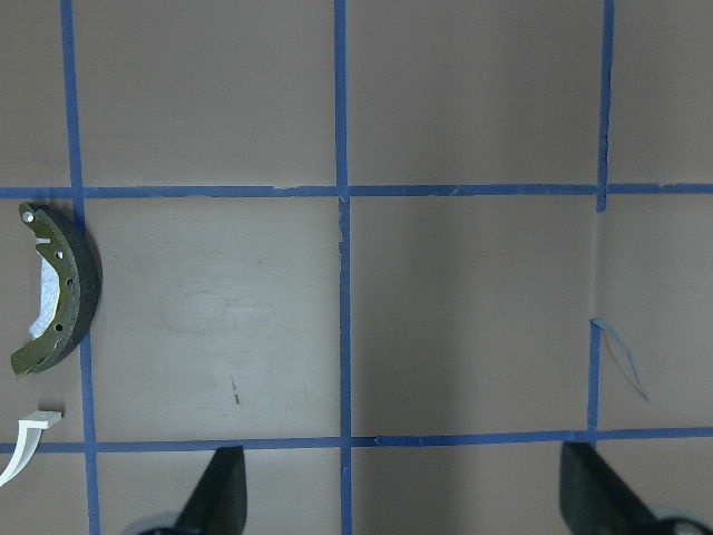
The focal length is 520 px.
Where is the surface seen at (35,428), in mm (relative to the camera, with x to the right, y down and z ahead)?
(-306, 147, 479)

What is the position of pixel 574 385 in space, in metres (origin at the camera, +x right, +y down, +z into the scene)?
(0.206, 0.114, 0.513)

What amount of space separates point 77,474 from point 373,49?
0.490 metres

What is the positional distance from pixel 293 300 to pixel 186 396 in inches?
5.46

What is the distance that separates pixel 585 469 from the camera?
0.127 meters

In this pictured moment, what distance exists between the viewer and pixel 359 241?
0.479 meters

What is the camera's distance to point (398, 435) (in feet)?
1.682

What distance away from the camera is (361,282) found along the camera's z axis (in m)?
0.485

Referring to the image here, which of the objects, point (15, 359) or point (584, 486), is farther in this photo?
point (15, 359)

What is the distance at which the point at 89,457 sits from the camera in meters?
0.503

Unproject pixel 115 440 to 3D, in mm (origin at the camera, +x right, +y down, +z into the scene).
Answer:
(-241, 165, 500)

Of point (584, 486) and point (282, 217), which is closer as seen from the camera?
point (584, 486)

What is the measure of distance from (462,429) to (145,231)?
1.166ft

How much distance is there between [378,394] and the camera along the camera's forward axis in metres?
0.504

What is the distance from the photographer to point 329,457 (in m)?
0.514

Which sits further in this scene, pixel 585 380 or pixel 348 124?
pixel 585 380

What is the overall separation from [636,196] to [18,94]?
55.8cm

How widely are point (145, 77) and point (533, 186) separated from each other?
1.168 ft

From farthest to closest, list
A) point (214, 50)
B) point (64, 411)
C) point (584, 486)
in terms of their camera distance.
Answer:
point (64, 411) → point (214, 50) → point (584, 486)

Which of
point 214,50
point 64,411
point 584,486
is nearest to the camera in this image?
point 584,486

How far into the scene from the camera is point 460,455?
0.519 metres

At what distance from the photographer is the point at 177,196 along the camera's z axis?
465 mm

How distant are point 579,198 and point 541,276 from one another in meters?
0.080
